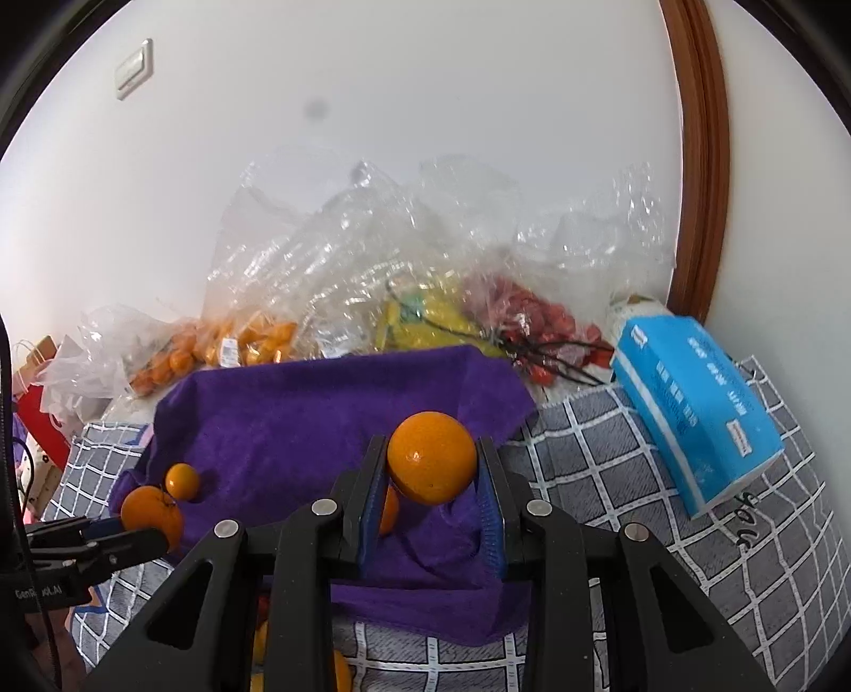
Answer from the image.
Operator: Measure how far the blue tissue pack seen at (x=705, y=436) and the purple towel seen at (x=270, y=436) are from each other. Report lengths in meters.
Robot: Around 0.344 m.
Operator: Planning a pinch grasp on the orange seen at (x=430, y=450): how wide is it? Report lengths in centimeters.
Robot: Approximately 3.0 cm.
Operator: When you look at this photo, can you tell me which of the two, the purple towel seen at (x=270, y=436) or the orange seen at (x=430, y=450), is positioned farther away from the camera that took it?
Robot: The farther one is the purple towel.
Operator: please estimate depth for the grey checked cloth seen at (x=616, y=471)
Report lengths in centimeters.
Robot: It's about 19.6 cm away.
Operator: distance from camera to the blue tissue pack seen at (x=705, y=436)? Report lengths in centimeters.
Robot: Close to 14.7 cm.
